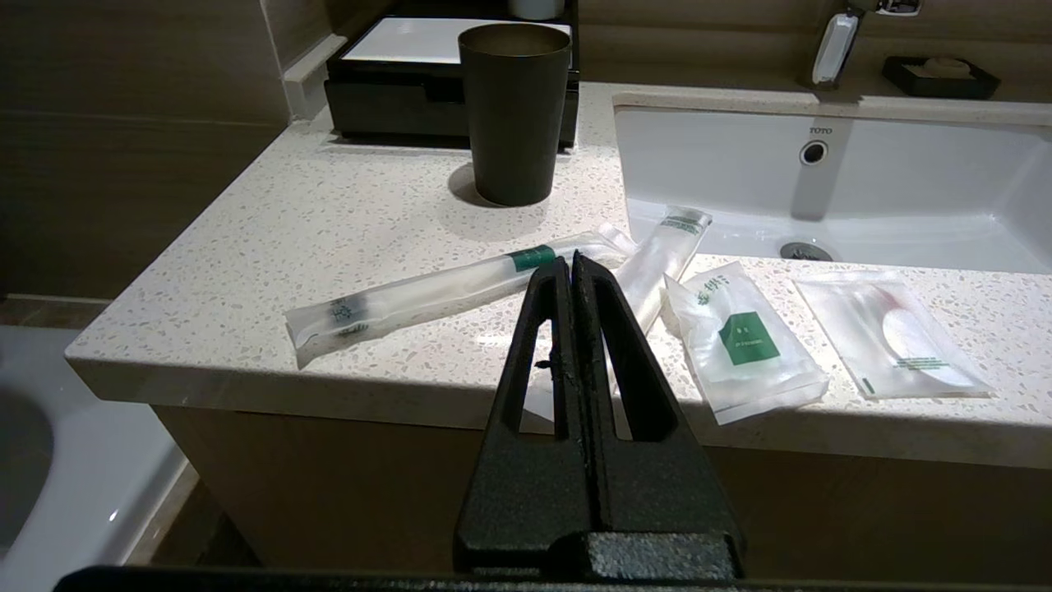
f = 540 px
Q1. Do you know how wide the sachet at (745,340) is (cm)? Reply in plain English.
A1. The real-world width of the sachet at (745,340) is close to 6.0cm.

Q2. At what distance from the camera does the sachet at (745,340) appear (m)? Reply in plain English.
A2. The distance between the lens and the sachet at (745,340) is 0.286m.

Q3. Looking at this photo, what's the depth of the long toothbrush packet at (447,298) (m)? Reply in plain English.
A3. The estimated depth of the long toothbrush packet at (447,298) from the camera is 0.322m.

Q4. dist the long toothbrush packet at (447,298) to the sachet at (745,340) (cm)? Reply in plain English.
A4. distance from the long toothbrush packet at (447,298) to the sachet at (745,340) is roughly 16.9cm

